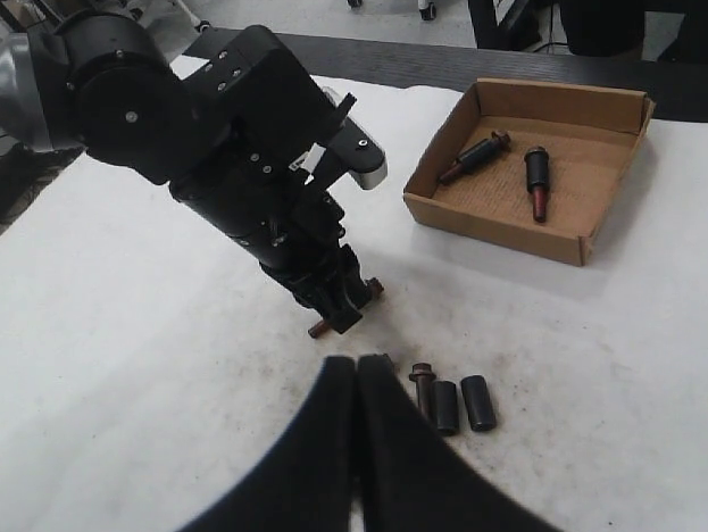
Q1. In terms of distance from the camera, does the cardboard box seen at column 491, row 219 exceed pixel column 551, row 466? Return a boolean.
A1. True

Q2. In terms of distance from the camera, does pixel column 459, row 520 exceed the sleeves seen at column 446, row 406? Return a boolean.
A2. False

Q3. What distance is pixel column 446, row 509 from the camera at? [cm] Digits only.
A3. 6.6

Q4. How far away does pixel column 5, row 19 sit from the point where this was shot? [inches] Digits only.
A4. 68.0

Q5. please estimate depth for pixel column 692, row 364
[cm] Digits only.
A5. 36.5

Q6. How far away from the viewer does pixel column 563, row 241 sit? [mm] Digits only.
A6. 410

